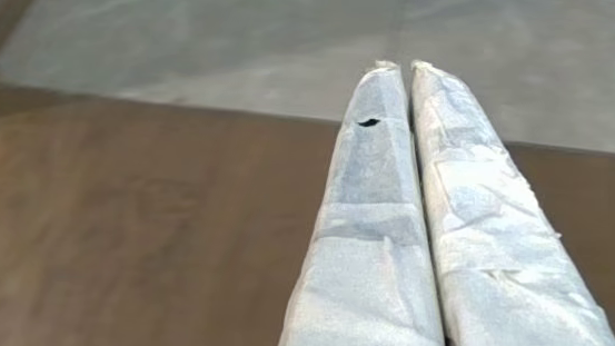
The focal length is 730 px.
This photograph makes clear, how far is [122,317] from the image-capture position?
2.845ft

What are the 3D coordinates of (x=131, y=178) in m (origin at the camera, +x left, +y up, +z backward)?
(0.237, -0.007, -0.991)

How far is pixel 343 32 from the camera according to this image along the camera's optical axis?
3.703 feet

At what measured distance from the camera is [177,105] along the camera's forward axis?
106.6 cm

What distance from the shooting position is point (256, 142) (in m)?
1.009

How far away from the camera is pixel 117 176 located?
3.264ft

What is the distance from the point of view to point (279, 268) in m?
0.888

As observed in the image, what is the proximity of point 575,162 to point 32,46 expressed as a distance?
85.1 centimetres

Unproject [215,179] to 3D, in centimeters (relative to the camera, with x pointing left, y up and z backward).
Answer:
(12.3, -0.9, -97.9)

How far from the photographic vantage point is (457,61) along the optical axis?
1057mm

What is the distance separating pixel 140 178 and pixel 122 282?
0.510 ft

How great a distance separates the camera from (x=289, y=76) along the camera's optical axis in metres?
1.079

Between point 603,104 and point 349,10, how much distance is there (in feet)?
1.380

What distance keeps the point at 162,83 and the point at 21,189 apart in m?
0.250

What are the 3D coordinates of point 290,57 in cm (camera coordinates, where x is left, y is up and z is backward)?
(2.5, 17.7, -110.6)

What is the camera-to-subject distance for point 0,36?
116.8 cm
